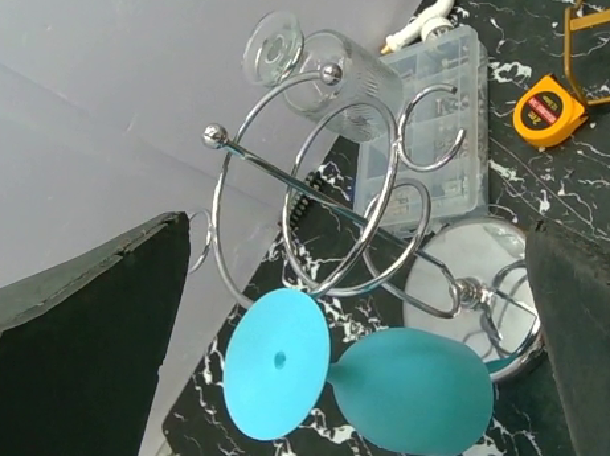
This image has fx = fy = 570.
- gripper advance needed to reach the yellow tape measure at x=548, y=109 (inches): 11.2
- the chrome spiral rack at x=474, y=307 lateral offset relative to the gripper (inches): right by 3.8
- left or right from the fingertips to the yellow tape measure at x=548, y=109: right
